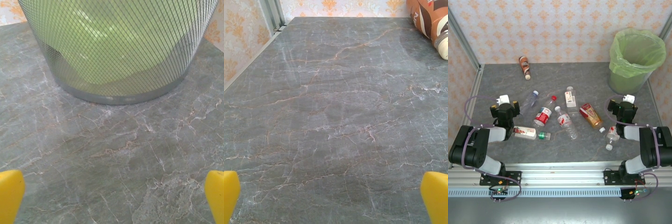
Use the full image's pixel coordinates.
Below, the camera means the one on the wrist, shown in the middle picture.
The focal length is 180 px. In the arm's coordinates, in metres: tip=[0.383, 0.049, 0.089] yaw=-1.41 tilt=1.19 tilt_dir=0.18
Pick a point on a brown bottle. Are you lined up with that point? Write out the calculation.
Brown bottle: at (435, 21)
Spot straight below the gripper: (338, 218)
Error right in the picture ≈ 0.159 m
Error up in the picture ≈ 0.250 m
Picture right, in the arm's axes = (cos(yaw), sin(yaw)) = (cos(-1.41), sin(-1.41)) = (0.160, -0.987)
Picture up, in the arm's axes = (-sin(yaw), cos(yaw)) = (0.987, 0.160)
Move = error right × picture right + error up × picture up = 0.159 × (0.160, -0.987) + 0.250 × (0.987, 0.160) = (0.272, -0.117) m
Goal = tip + move = (0.383, 0.049) + (0.272, -0.117) = (0.655, -0.068) m
Length of the move = √(0.272² + (-0.117)²) = 0.296 m
Lined up (within 0.02 m)? 0.296 ≥ 0.02, so no
